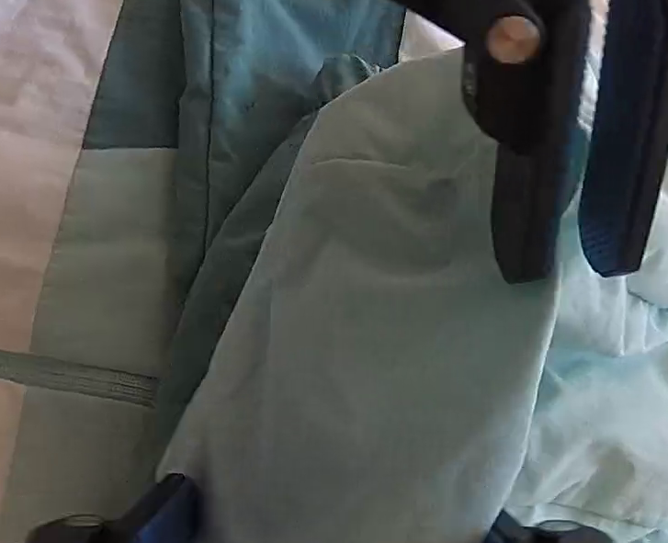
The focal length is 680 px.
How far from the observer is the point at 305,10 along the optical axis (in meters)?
0.268

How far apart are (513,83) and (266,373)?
6.9 centimetres

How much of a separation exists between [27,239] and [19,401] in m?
0.053

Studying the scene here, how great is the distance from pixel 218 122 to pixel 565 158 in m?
0.156

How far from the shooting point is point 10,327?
198mm

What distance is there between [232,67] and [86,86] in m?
0.053

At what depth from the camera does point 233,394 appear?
131 mm

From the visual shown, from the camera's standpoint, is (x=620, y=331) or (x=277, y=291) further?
(x=620, y=331)

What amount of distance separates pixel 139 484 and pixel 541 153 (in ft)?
0.500

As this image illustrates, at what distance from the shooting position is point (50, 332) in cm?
20.2

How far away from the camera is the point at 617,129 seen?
0.103m

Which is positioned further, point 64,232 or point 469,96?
point 64,232

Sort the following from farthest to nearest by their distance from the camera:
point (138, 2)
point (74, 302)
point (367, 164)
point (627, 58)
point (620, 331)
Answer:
point (138, 2) → point (74, 302) → point (620, 331) → point (367, 164) → point (627, 58)

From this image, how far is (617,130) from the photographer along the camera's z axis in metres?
0.103

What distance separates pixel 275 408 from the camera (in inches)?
4.75

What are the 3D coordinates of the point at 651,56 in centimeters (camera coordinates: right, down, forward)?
(4.7, -3.3, 9.2)

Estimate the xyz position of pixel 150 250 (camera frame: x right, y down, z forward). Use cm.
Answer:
(-6.1, -0.8, 22.2)

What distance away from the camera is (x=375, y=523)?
0.106m

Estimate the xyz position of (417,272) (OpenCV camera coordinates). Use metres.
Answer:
(0.014, 0.000, 0.119)

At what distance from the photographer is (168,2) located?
25.3 centimetres

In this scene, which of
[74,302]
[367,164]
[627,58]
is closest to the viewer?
[627,58]

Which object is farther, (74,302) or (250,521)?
(74,302)

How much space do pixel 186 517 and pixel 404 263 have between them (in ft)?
0.200
